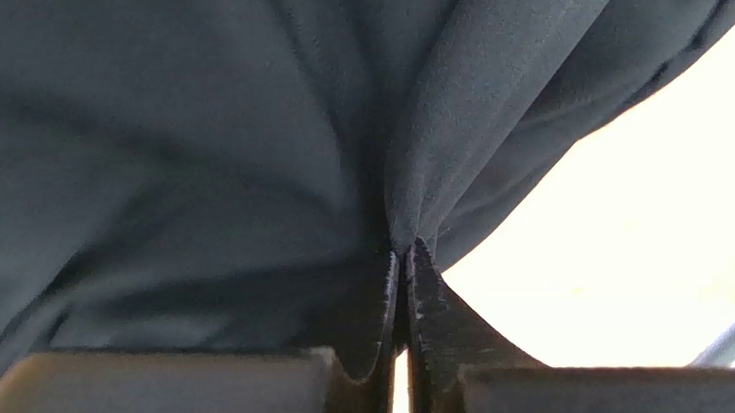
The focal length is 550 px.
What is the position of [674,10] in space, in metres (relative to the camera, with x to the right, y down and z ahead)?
(0.087, -0.056, 0.148)

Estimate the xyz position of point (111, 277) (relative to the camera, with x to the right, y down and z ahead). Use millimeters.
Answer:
(-85, 24, 192)

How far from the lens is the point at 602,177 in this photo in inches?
7.51

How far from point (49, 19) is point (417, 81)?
0.098 meters

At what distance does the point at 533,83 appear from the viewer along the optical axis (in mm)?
155

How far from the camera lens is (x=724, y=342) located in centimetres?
26.1

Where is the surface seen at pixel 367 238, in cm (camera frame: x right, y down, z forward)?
(0.0, 1.1, 19.3)

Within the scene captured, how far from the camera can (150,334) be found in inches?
8.15

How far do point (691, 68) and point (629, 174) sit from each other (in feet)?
0.139

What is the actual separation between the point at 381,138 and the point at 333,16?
4.0 centimetres

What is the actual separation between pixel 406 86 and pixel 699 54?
9.1 cm

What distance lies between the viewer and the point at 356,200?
185 mm

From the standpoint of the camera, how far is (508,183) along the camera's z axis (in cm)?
18.4

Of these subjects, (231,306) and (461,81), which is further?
(231,306)

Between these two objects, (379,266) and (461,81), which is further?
(461,81)

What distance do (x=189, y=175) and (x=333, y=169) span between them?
4.6 cm

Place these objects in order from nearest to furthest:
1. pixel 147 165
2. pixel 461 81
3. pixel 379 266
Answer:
pixel 379 266
pixel 461 81
pixel 147 165

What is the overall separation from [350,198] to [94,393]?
5.99 inches

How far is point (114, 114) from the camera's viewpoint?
165mm

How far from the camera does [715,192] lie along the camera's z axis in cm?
19.9

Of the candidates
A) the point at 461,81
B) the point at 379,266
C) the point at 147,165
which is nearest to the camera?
the point at 379,266

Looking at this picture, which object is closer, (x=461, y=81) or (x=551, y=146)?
(x=461, y=81)

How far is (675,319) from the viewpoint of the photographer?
0.247 m
